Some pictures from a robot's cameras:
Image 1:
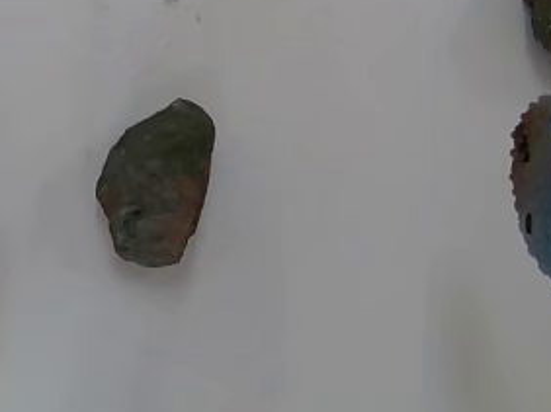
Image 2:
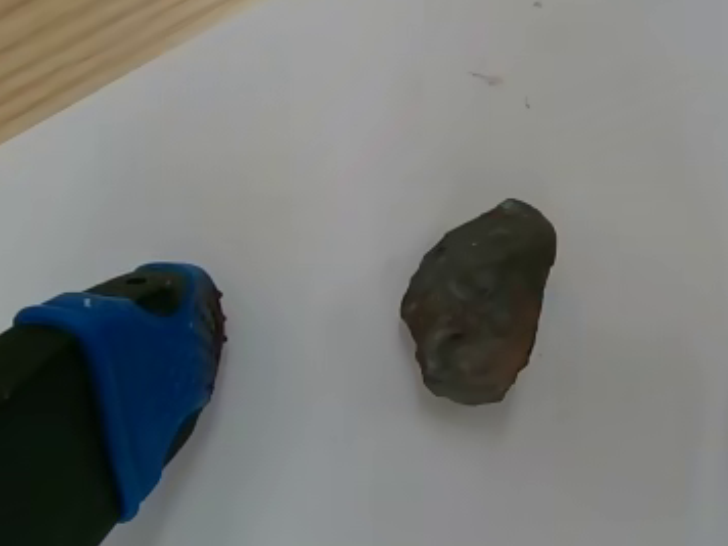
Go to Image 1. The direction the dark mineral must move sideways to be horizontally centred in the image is right.
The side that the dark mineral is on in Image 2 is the right.
